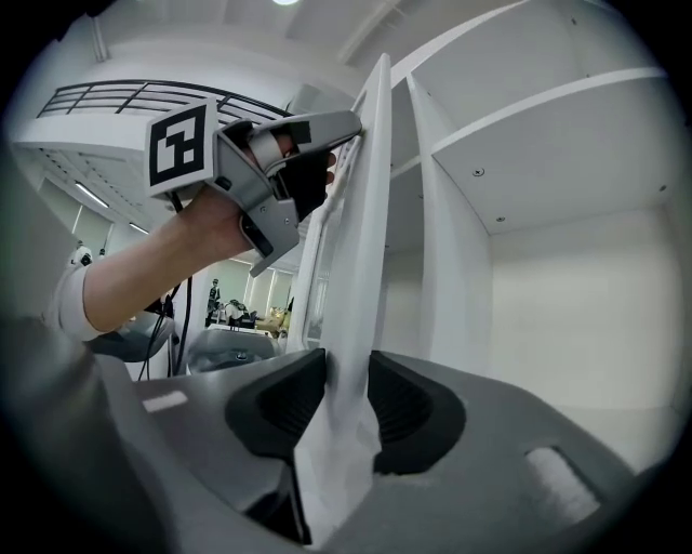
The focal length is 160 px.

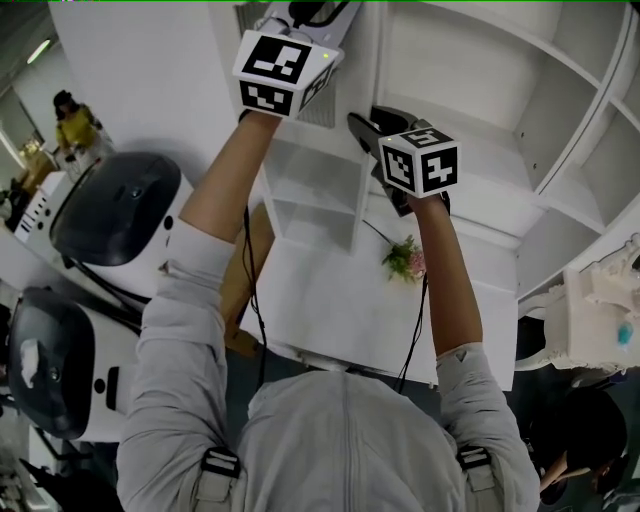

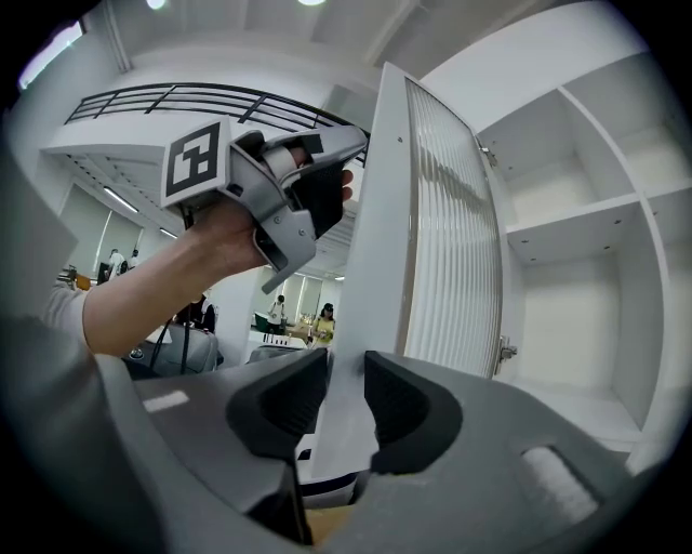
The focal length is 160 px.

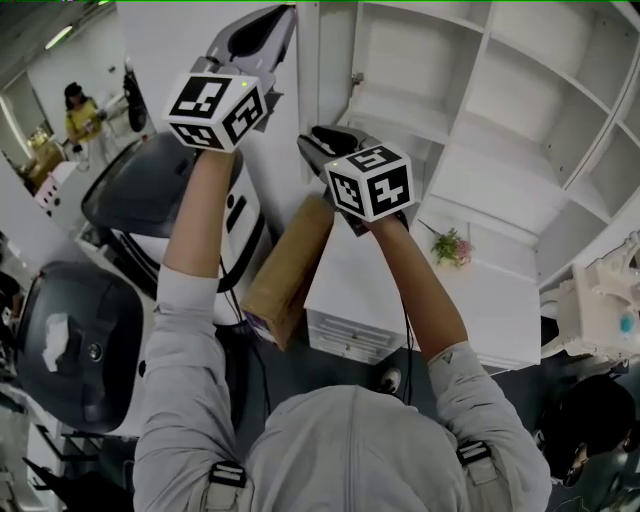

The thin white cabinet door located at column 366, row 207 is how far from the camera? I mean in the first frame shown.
Maybe 0.108 m.
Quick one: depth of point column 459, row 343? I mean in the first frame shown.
0.140 m from the camera.
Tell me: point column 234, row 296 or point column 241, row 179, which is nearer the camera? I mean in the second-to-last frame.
Point column 241, row 179, by the look of it.
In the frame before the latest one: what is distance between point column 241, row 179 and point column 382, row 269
Approximately 0.118 m.
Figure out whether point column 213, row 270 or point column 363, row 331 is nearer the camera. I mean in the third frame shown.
Point column 363, row 331 is closest.
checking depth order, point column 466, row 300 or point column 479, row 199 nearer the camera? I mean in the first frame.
Point column 466, row 300 is closest.
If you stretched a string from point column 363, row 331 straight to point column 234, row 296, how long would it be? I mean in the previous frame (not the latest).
~1.109 m
